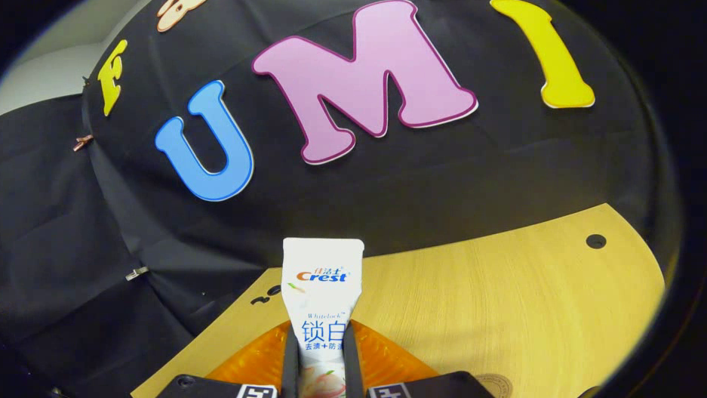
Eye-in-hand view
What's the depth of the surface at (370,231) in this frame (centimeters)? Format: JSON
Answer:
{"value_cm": 56.6}
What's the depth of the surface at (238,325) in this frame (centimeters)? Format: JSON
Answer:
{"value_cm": 47.5}
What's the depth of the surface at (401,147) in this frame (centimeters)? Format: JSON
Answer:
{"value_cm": 44.5}
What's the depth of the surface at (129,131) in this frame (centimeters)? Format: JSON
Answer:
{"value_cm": 50.5}
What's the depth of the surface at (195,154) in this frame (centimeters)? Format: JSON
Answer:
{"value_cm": 52.0}
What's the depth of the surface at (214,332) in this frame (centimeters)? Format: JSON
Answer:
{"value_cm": 45.5}
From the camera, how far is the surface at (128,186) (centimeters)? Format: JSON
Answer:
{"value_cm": 61.8}
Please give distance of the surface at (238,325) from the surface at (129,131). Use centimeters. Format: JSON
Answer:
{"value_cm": 76.8}
